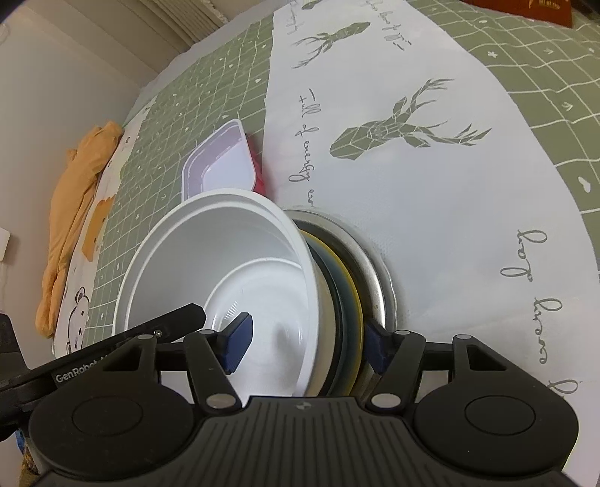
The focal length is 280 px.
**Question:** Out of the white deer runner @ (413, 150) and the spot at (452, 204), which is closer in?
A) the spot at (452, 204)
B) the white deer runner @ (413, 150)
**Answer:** A) the spot at (452, 204)

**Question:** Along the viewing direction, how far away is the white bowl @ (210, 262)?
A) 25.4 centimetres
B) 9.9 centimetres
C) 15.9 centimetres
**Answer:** C) 15.9 centimetres

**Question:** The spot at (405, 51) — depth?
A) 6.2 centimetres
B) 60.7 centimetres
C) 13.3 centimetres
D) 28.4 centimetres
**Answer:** D) 28.4 centimetres

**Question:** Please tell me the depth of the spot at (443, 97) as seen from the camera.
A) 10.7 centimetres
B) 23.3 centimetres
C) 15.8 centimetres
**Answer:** B) 23.3 centimetres

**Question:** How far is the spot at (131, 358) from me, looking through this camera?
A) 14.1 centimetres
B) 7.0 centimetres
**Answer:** B) 7.0 centimetres

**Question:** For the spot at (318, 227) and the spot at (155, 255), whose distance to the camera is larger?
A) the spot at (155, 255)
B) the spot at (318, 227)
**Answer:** B) the spot at (318, 227)

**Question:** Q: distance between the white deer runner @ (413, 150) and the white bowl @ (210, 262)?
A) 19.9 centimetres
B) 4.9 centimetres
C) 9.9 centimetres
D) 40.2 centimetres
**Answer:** A) 19.9 centimetres

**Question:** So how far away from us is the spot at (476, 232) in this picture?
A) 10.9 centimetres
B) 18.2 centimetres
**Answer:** B) 18.2 centimetres

